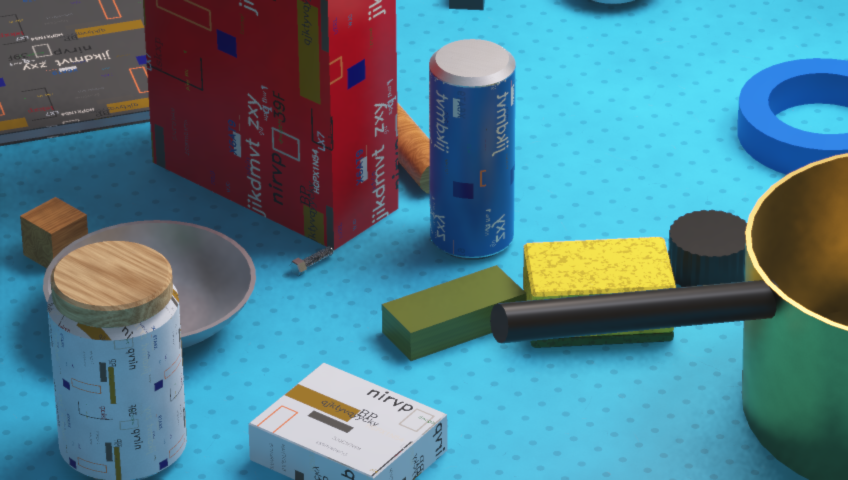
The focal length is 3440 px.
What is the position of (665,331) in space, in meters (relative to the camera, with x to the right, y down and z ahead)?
(0.146, 0.055, 2.080)

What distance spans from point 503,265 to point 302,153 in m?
0.144

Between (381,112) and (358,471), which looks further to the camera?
(381,112)

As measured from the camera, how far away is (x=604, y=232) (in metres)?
2.183

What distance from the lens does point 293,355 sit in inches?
81.73

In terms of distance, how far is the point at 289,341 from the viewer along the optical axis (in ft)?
6.850

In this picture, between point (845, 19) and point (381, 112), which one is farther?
point (845, 19)

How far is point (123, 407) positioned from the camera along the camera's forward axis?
1.938 meters

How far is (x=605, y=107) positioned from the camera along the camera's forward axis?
2307 millimetres

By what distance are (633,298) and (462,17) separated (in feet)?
1.807

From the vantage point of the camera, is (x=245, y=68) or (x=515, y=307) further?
(x=245, y=68)

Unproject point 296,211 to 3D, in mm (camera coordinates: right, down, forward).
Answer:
(-81, -18, 2175)

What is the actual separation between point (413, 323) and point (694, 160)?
28.0 centimetres

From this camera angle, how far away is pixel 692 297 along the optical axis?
1.910 meters

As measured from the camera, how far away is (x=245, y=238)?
7.153 ft

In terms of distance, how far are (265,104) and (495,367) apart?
230mm

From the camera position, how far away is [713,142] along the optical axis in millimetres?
2270
